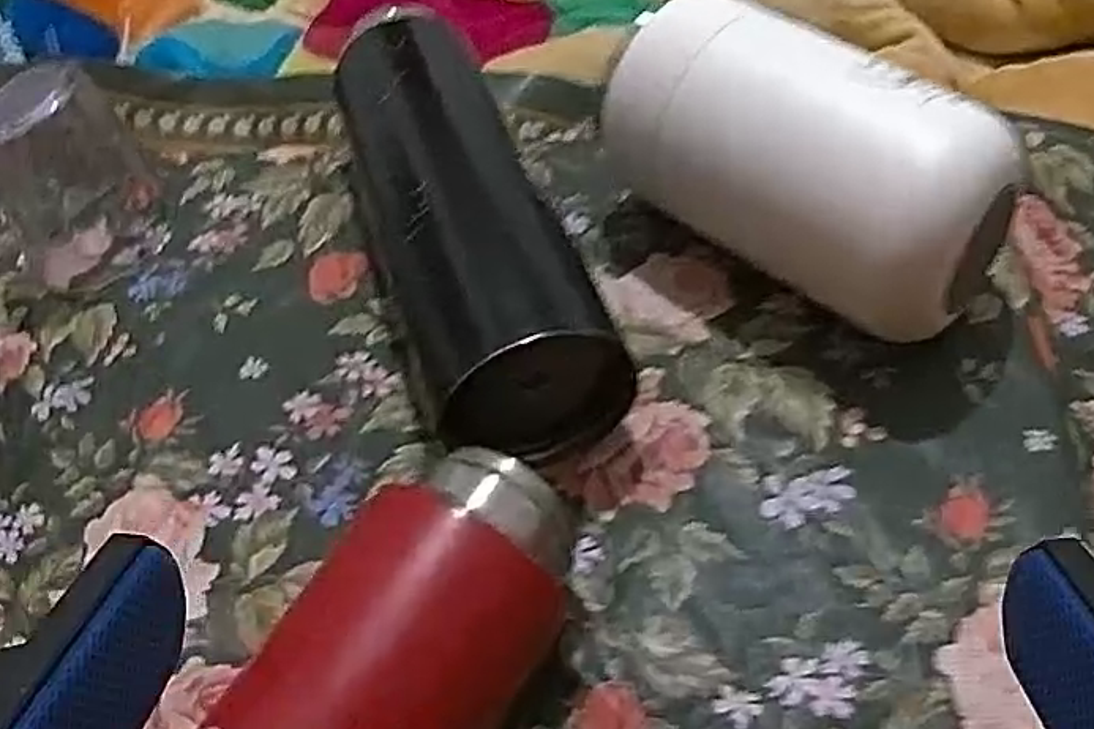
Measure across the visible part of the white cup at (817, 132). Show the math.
Physical size ≈ 7.8 cm
Edges: (756, 268), (856, 48)
Size in pixels = √((856 - 756)² + (268 - 48)²) = 242 px
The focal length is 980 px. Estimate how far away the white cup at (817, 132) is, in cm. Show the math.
Depth = focal length · physical size / size in pixels = 980 · 7.8 / 242 = 31.6 cm
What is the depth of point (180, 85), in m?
0.592
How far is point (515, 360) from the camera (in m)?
0.262
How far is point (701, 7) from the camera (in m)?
0.325
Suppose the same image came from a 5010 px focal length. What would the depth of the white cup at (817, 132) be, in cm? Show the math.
Depth = focal length · physical size / size in pixels = 5010 · 7.8 / 242 = 161.5 cm
